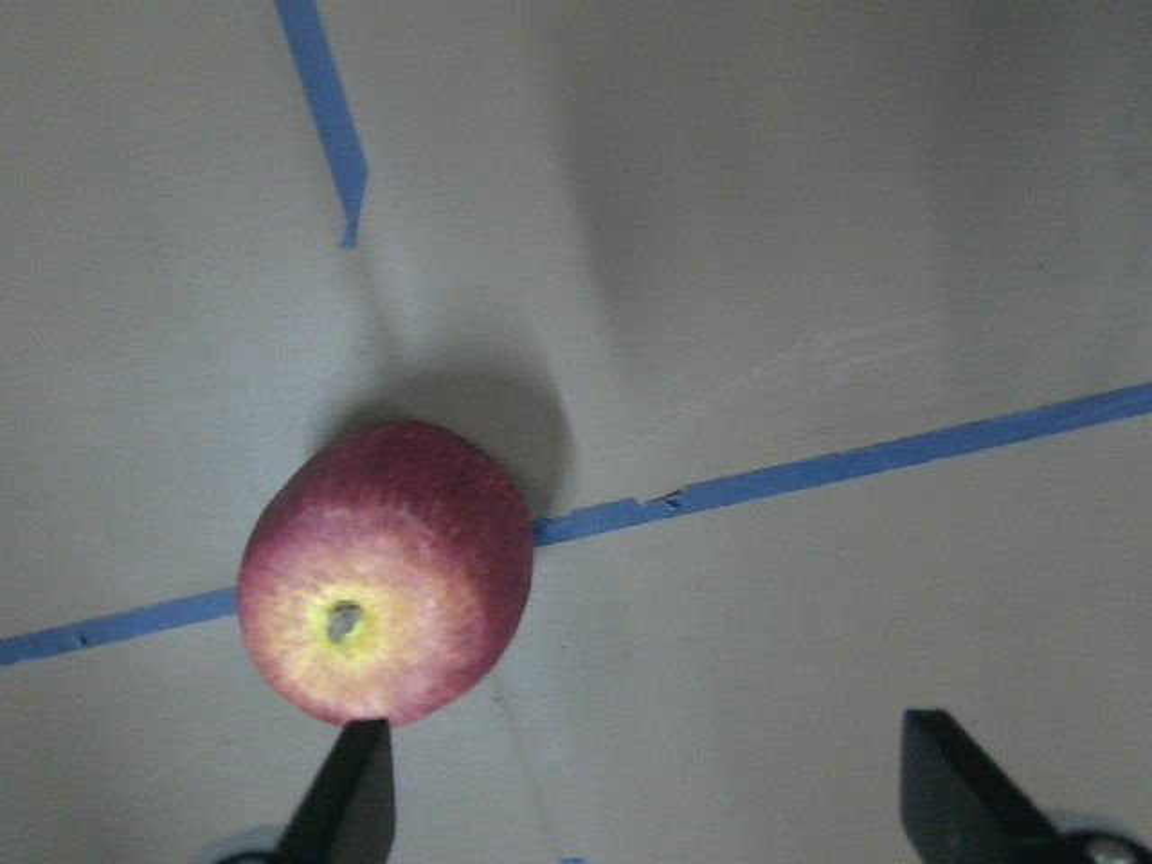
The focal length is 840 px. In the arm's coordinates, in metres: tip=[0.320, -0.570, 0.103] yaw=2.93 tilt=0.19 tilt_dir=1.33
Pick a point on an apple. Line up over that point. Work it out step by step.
Apple: pixel (382, 585)
Going straight down, the gripper lands at: (619, 514)
Offset right in the picture ≈ -0.060 m
Offset up in the picture ≈ 0.008 m (measured parallel to the ground, though from here the point appears below the landing spot)
Picture right, in the arm's axes = (cos(yaw), sin(yaw)) = (cos(2.93), sin(2.93)) = (-0.978, 0.210)
Picture up, in the arm's axes = (-sin(yaw), cos(yaw)) = (-0.210, -0.978)
Move = offset right × picture right + offset up × picture up = -0.060 × (-0.978, 0.210) + 0.008 × (-0.210, -0.978) = (0.057, -0.020) m
New position = tip + move = (0.320, -0.570) + (0.057, -0.020) = (0.377, -0.590) m
Distance to move = √(0.057² + (-0.020)²) = 0.060 m
Lined up before the move (within 0.02 m)? 0.060 ≥ 0.02, so no
